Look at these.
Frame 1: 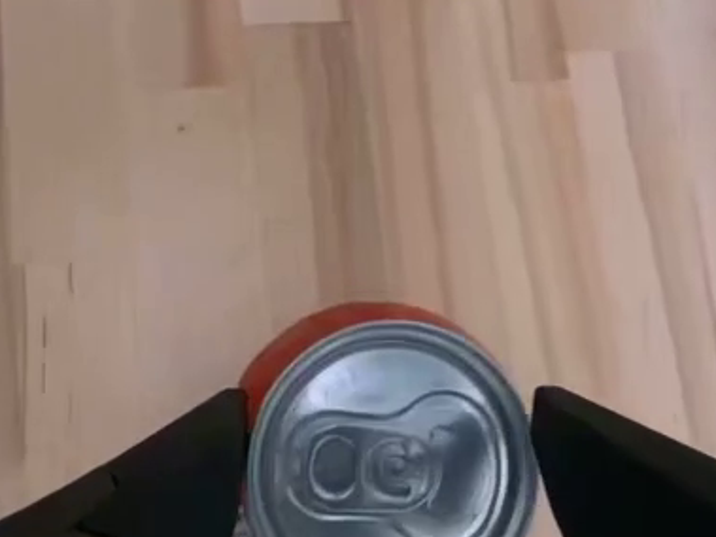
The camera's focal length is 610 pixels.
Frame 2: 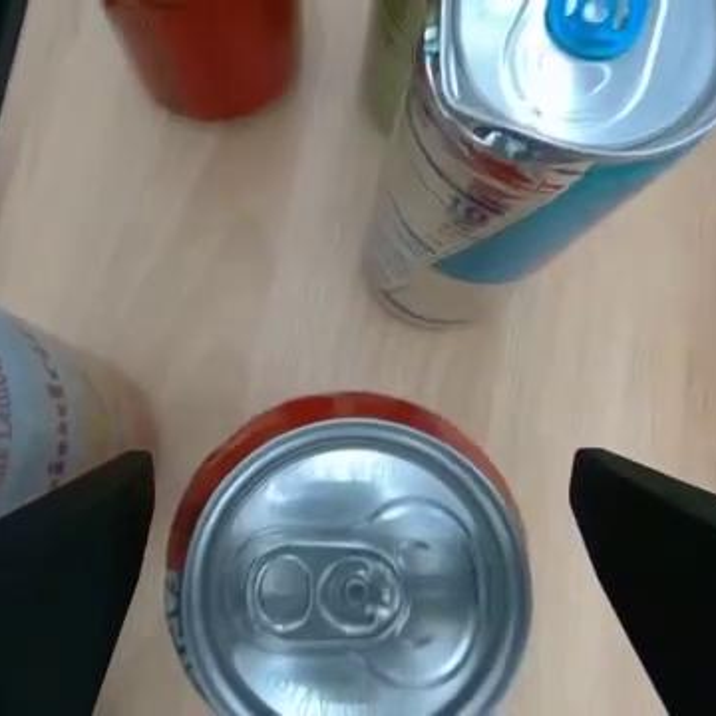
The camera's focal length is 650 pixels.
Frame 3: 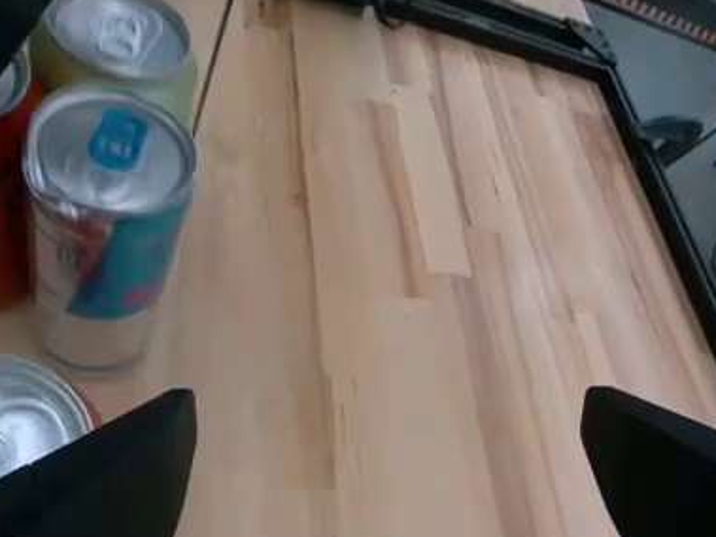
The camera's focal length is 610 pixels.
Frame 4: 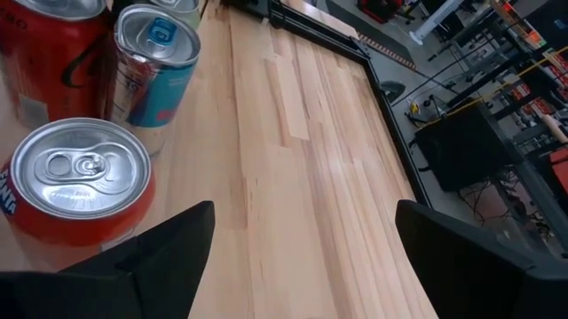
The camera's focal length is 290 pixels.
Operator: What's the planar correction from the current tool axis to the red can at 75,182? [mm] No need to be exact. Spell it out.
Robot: one hundred three millimetres left; two millimetres up
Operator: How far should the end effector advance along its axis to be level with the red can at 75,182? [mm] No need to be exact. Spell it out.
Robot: twenty-one millimetres
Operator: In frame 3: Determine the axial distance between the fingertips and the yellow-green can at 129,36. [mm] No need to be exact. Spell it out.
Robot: one hundred fifty-eight millimetres
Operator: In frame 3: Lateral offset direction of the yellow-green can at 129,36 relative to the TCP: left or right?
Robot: left
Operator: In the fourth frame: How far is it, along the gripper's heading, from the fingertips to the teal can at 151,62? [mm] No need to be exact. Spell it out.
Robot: eighty-nine millimetres
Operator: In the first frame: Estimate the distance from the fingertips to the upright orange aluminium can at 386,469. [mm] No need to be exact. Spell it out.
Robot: eleven millimetres
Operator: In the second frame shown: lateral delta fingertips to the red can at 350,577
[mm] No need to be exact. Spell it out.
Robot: four millimetres left
